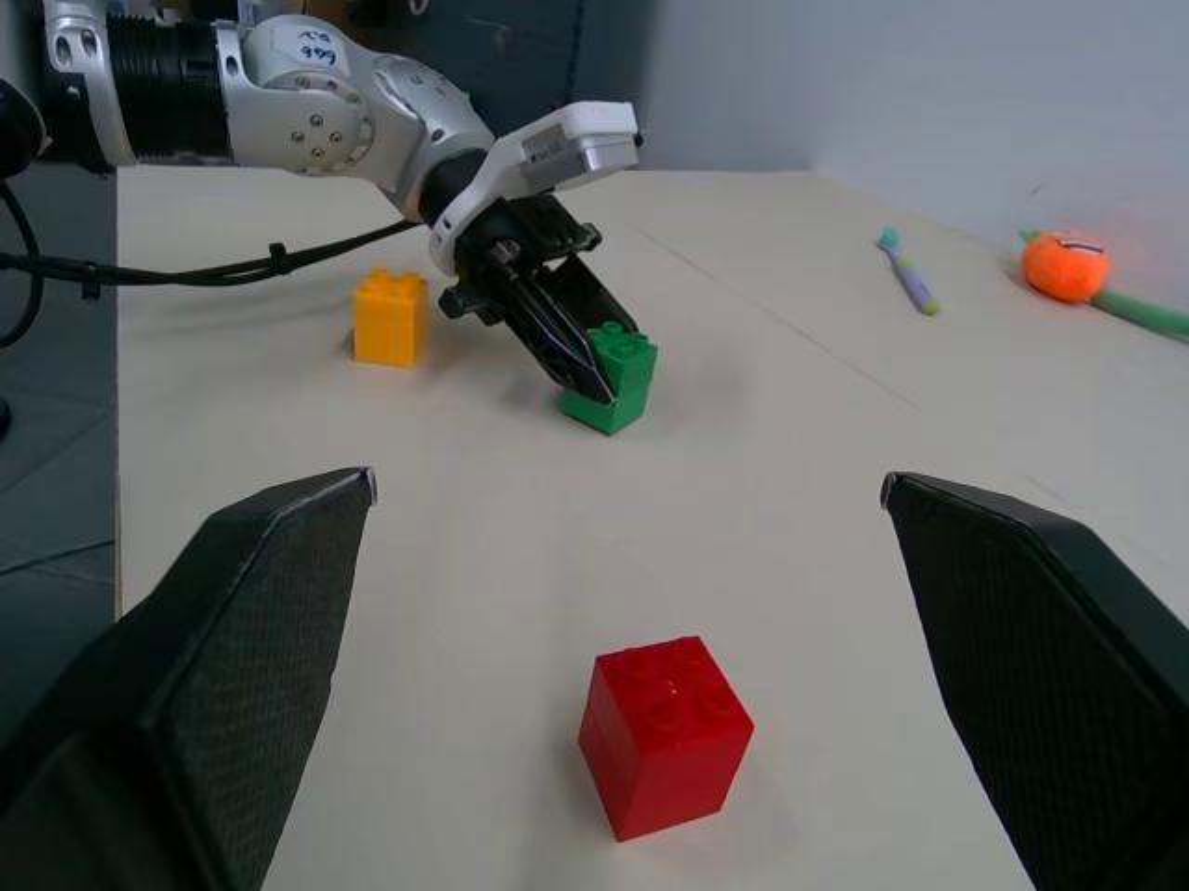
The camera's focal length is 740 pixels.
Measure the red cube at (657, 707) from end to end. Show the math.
True span: about 4.7 cm
Edge pixels: (637, 647), (695, 819)
Span in the image = sqrt((695 - 637)^2 + (819 - 647)^2) = 182 px
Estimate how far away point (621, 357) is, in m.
0.331
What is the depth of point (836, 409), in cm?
39.7
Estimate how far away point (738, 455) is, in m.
0.343
